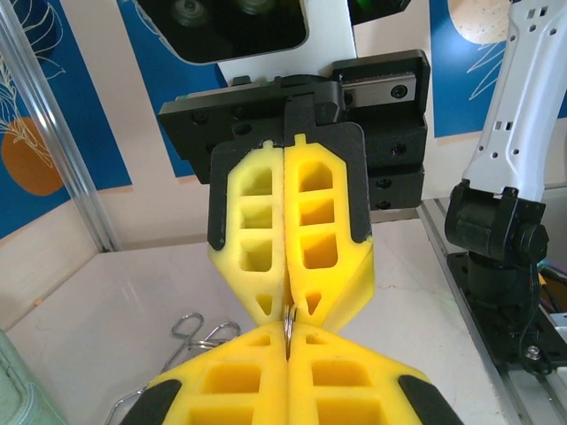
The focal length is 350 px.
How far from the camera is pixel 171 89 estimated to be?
68.8cm

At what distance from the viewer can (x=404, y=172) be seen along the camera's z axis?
145mm

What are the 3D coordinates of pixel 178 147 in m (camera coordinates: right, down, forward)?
(-0.042, -0.026, 0.140)

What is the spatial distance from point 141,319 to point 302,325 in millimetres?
516

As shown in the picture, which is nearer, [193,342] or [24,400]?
[24,400]

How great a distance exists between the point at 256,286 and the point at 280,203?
26 millimetres

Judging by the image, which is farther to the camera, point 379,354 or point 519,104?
point 519,104

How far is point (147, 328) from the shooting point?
0.51m

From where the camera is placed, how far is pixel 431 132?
2.100ft

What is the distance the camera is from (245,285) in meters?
0.10

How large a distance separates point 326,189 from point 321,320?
0.136ft

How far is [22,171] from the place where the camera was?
68.1 centimetres

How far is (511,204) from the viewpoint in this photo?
32.7 cm

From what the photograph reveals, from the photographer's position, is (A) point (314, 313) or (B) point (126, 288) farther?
(B) point (126, 288)

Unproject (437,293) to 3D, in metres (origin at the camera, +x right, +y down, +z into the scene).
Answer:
(0.199, 0.106, 0.450)

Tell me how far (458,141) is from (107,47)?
27.27 inches

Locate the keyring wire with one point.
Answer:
(289,320)

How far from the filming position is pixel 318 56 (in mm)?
129
